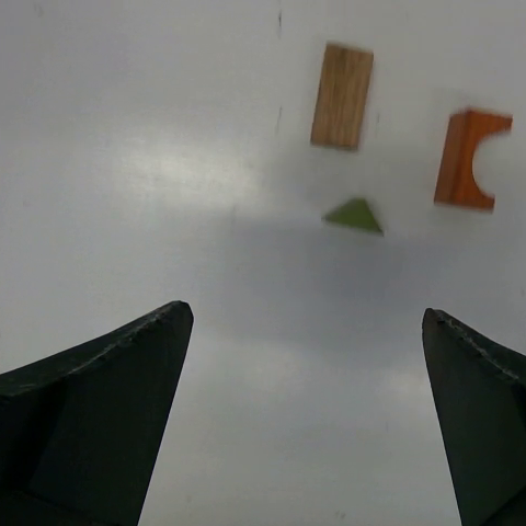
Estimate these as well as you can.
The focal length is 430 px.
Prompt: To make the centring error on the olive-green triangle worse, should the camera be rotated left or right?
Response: Left

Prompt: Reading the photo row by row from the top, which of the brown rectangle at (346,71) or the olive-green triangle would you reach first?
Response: The brown rectangle

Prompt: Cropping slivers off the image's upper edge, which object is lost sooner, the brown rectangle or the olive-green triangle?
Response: The brown rectangle

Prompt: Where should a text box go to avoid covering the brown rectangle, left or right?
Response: Left

